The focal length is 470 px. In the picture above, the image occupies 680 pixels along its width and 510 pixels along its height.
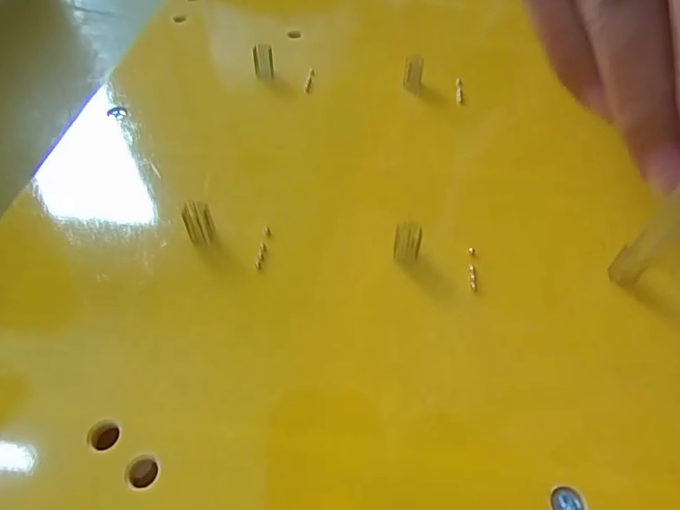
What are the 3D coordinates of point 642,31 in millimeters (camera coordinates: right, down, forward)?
(56, -41, 87)

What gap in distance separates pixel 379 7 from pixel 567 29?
0.401ft

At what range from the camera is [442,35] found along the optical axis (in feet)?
0.67

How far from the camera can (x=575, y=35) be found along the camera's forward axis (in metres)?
0.10

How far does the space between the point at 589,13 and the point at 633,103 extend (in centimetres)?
1.9

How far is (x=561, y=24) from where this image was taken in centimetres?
9.7

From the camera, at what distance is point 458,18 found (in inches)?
7.94

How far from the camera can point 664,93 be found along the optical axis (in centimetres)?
8.9

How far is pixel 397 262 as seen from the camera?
0.352 ft

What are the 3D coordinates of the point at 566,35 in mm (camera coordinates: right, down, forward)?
(47, -45, 98)

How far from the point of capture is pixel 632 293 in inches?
4.06

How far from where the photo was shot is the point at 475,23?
201mm

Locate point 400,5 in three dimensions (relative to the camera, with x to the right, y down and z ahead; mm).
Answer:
(26, -106, 199)

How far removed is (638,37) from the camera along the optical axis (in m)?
0.09
